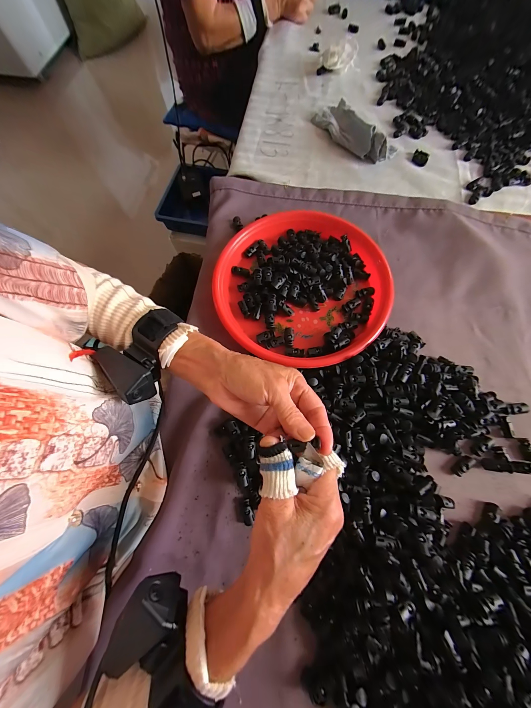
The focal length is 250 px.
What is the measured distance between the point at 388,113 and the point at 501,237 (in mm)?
354

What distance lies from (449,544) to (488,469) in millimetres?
100

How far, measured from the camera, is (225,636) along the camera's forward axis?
0.552ft

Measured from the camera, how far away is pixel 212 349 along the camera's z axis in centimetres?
23.9

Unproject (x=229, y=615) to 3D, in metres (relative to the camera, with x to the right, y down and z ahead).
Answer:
(-0.026, 0.187, 0.176)

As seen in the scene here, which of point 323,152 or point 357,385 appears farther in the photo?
point 323,152

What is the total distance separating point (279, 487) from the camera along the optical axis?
0.610ft

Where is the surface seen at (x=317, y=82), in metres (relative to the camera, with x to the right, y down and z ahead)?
(0.116, -0.605, 0.550)

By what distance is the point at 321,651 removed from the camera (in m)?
0.25

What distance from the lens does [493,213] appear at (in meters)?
0.42

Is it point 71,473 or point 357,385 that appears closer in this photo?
point 71,473

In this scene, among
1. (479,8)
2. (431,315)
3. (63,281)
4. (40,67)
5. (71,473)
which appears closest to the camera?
(71,473)

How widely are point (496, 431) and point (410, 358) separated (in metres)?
0.15

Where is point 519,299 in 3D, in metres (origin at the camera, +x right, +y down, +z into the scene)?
(0.380, -0.082, 0.369)

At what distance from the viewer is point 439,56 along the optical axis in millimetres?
534

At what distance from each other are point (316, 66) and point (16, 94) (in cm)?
189.4

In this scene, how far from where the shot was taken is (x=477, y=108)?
474 millimetres

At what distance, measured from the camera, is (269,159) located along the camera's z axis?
48.3 cm

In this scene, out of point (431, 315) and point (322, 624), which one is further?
point (431, 315)

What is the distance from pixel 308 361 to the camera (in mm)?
325

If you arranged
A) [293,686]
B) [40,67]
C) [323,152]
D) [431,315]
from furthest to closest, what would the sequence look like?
1. [40,67]
2. [323,152]
3. [431,315]
4. [293,686]

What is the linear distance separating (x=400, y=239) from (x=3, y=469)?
0.53 metres

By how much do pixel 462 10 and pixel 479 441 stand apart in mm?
946
